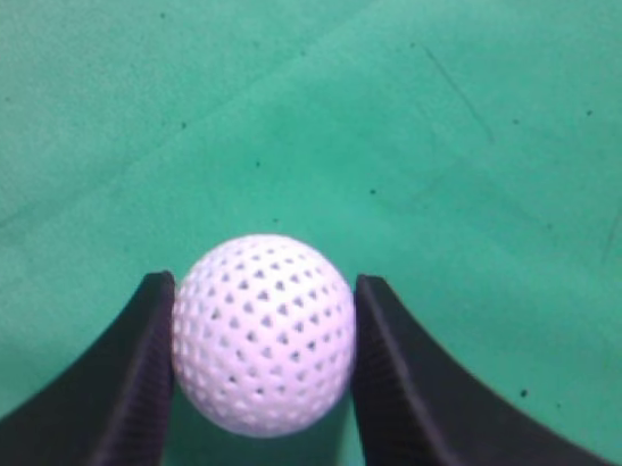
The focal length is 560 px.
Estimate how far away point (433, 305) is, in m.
0.144
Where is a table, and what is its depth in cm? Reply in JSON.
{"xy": [237, 57], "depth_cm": 14.3}
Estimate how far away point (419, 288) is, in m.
0.144
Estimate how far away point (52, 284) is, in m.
0.136
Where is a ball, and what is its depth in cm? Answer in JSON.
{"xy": [264, 335], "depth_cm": 9.7}
